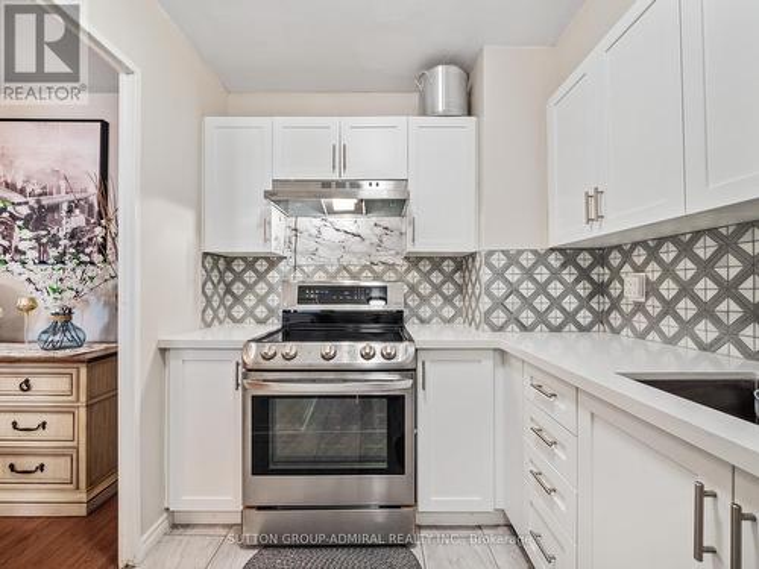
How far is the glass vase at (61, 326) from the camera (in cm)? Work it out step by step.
Edge pixels: (37, 336), (86, 336)
Actual size ≈ 25.7 cm
Size in the image = 86 - 37 = 49 px
Focal length ≈ 440 px
Depth = focal length * actual size / size in the image = 440 * 25.7 / 49 = 230.8 cm
